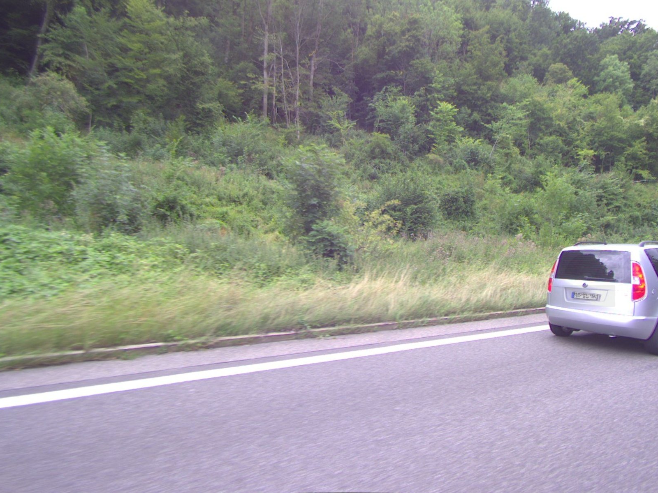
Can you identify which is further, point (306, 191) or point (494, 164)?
point (494, 164)

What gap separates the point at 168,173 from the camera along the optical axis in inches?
955

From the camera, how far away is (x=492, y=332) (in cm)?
701

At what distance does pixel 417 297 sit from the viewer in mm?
8315

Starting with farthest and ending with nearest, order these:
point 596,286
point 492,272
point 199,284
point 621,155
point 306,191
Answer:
point 621,155 > point 306,191 > point 492,272 > point 199,284 > point 596,286

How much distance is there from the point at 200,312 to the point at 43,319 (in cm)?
200

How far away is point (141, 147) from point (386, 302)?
102 ft

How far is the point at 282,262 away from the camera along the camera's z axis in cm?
1040

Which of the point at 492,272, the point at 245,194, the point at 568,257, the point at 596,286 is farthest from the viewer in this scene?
the point at 245,194

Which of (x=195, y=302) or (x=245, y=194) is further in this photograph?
(x=245, y=194)

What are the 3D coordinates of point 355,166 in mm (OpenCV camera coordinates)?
(2937, -8448, 44508)

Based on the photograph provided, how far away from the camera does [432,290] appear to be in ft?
29.1

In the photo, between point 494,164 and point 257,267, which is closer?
point 257,267

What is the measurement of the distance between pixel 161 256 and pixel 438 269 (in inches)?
291

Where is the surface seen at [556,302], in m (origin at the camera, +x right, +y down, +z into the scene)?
(3.07, 0.73, 5.32)

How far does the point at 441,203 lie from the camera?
39.4 meters

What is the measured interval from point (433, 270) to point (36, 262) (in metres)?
9.27

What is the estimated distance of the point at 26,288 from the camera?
21.5 feet

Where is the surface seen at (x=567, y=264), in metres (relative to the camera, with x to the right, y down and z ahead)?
(3.25, 0.24, 5.34)

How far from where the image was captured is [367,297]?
26.4 feet

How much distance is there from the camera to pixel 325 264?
10.7 meters

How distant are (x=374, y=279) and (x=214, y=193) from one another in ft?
55.4

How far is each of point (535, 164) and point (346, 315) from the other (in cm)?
4437
